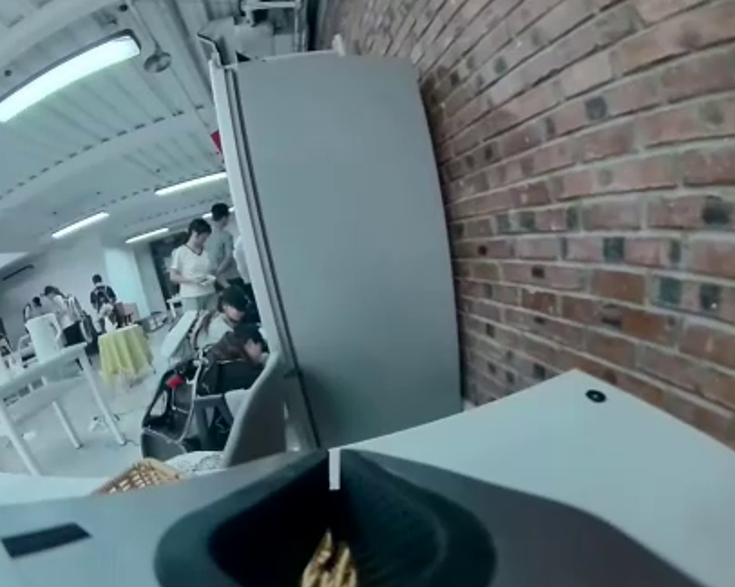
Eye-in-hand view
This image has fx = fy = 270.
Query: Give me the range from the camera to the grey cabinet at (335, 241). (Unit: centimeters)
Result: approximately 67.2 centimeters
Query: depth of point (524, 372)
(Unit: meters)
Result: approximately 0.652 meters
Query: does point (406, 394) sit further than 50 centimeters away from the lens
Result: yes
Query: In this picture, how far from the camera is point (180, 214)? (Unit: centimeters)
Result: approximately 362.8 centimeters
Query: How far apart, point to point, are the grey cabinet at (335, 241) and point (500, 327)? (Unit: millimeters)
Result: approximately 496 millimeters
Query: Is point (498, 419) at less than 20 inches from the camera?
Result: yes
